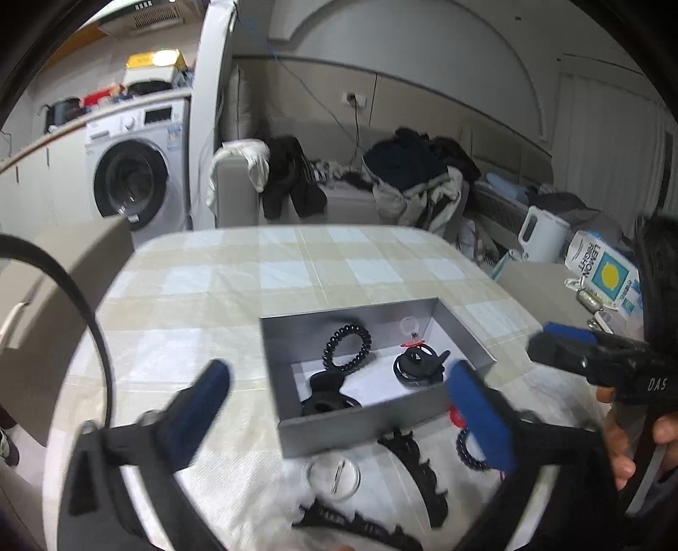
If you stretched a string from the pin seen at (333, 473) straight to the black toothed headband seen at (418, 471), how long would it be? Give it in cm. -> A string stretched from the pin seen at (333, 473) to the black toothed headband seen at (418, 471) would measure 6 cm.
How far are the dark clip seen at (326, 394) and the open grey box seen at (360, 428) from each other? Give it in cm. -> In the real scene, the dark clip seen at (326, 394) and the open grey box seen at (360, 428) are separated by 4 cm, point to point.
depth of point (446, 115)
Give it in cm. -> Point (446, 115) is at a depth of 168 cm.
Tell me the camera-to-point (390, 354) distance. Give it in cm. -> From the viewpoint of this photo, point (390, 354) is 27 cm away.
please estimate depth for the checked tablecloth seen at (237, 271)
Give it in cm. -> The distance from the camera to the checked tablecloth seen at (237, 271) is 37 cm.
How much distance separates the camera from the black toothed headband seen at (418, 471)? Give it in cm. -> Seen from the camera, the black toothed headband seen at (418, 471) lies at a depth of 16 cm.
